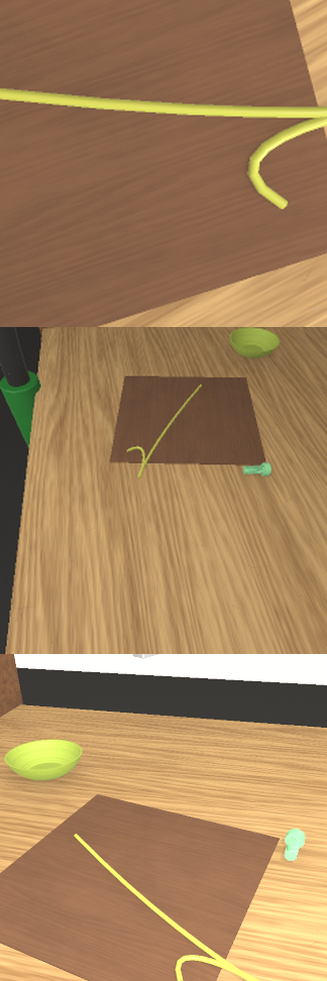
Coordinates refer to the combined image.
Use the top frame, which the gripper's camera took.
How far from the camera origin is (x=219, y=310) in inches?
15.71

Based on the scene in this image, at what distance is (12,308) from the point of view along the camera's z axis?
385mm

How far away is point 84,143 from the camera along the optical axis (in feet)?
1.20

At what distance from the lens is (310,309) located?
404mm

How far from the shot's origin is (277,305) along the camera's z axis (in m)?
0.40
